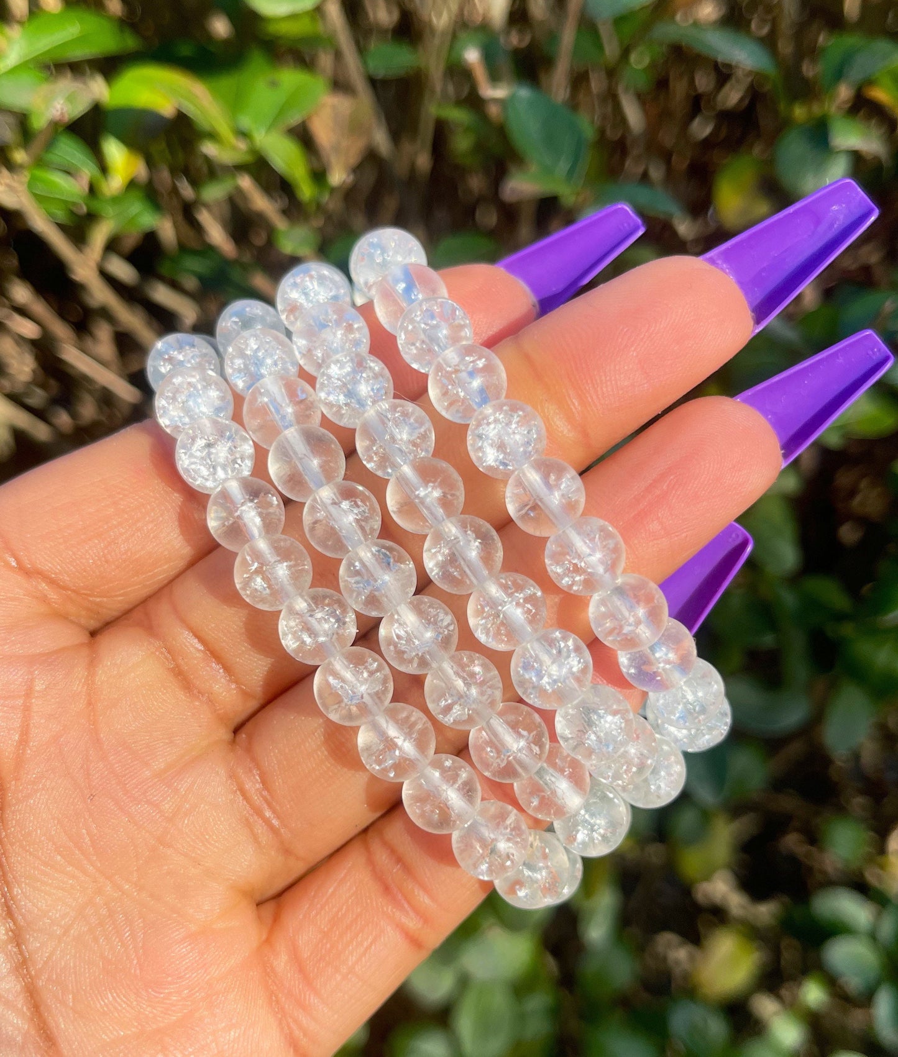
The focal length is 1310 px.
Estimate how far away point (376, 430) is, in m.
0.136
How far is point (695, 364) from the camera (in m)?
0.136
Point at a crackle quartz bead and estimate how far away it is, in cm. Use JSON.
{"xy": [510, 743], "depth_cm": 13.4}
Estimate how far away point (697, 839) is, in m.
0.157
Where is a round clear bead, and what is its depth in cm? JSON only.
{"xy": [596, 726], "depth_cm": 13.3}
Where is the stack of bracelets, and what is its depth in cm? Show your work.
Pixel: (454, 561)
Edges: (248, 302), (623, 836)
Apparent size = √((623 - 248)² + (836 - 302)²) = 653 px
Actual size ≈ 6.7 cm
Distance = focal length · actual size / apparent size = 1310 · 6.7 / 653 = 13.4 cm
